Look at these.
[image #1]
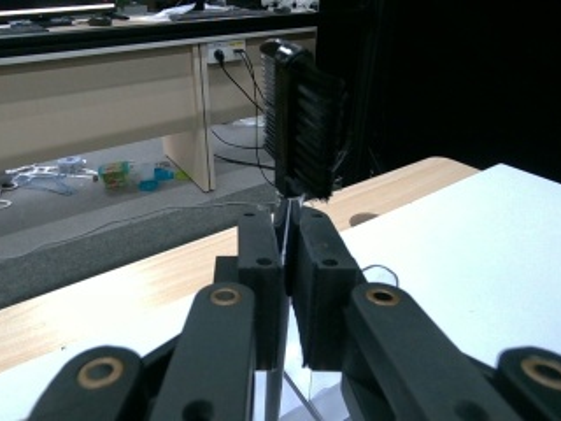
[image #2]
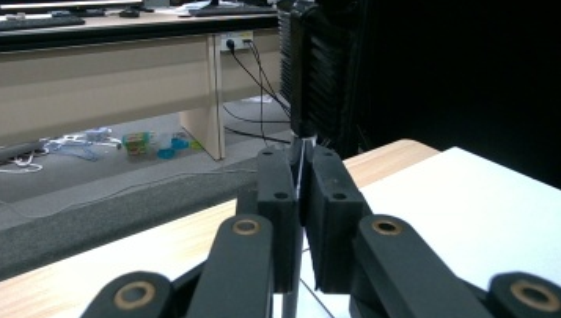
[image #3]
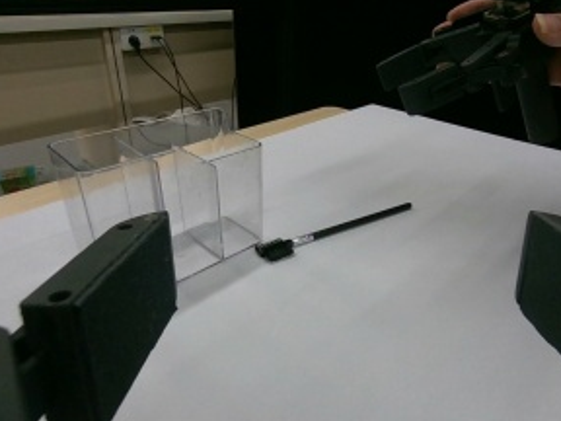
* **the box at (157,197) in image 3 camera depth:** 1 ft
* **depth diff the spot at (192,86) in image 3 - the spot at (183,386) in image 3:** 5 ft
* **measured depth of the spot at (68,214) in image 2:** 5 ft
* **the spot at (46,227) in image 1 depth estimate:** 5 ft
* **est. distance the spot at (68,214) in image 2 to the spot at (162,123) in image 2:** 3 ft
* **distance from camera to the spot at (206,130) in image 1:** 5 ft
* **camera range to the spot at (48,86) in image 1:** 4 ft
